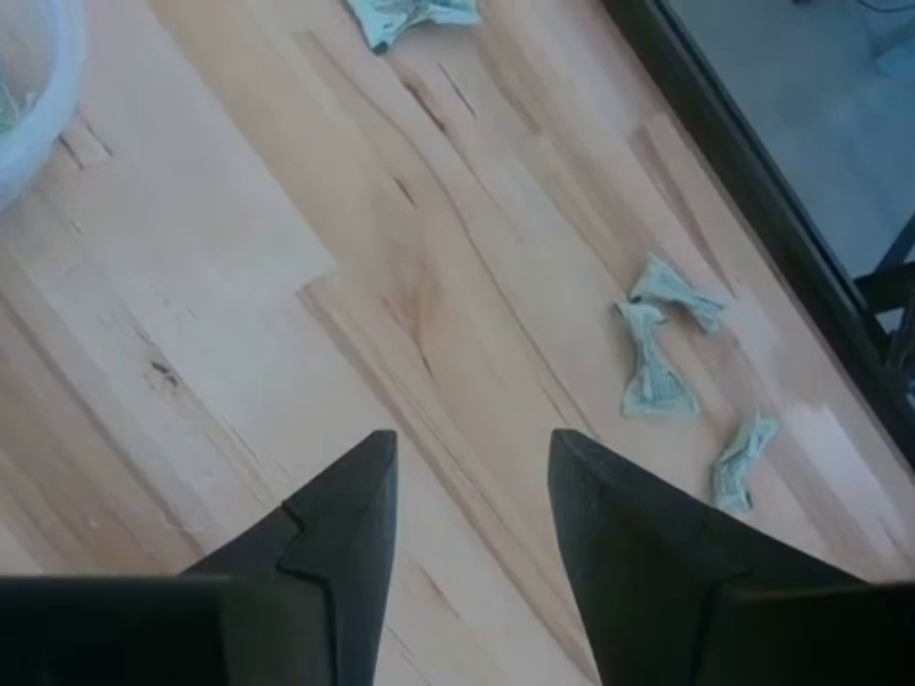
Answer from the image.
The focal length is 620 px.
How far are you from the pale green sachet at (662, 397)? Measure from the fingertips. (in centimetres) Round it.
Estimated at 19 cm.
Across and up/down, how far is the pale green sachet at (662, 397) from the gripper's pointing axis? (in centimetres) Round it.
It's 10 cm to the right and 6 cm down.
